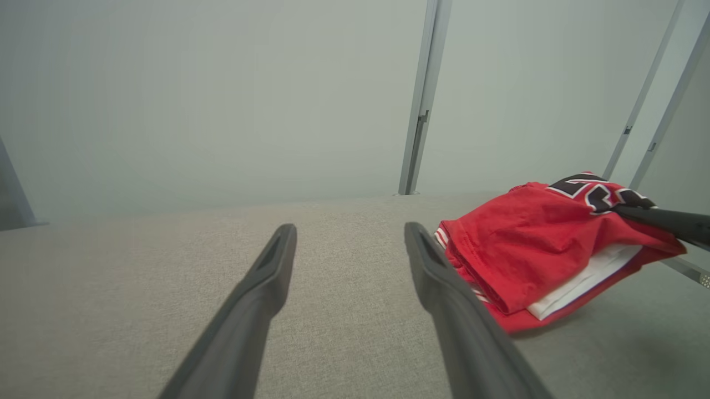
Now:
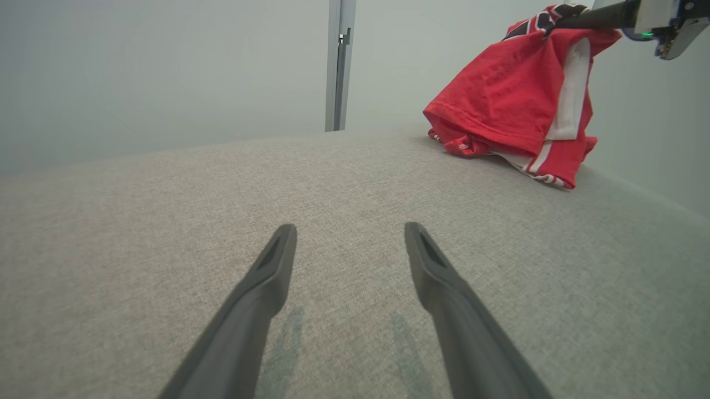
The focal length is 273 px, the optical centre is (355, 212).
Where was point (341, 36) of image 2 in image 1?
[420, 116]
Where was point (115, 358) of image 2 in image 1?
[301, 310]
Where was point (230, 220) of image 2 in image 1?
[343, 256]
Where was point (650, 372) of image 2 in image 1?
[579, 386]
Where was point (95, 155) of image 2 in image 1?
[241, 195]
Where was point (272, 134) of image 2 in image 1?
[358, 188]
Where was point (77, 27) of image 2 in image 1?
[248, 116]
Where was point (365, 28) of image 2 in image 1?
[441, 109]
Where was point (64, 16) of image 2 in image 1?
[242, 110]
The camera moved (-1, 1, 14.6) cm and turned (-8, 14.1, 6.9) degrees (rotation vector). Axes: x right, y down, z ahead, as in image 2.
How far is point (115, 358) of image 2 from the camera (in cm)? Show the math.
In image 1: (301, 310)
Lens distortion: too large to triangulate
Depth ≈ 10.1 cm
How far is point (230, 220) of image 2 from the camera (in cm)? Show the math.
In image 1: (343, 256)
Lens distortion: small
Corrected for the turn = (343, 256) rotated by (8, -14.1, -6.9) degrees = (278, 224)
Shift in x = 278 − 230 = 48 px
Pixels from centre = 278 − 355 = -77 px
Depth = (focal length × move right − pixels from centre × move ahead) ÷ shift = (273 × (-1) − (-77) × 14.6) ÷ 48 = (-273 − (-1124.2)) ÷ 48 = 851.2 ÷ 48 = 17.7 cm
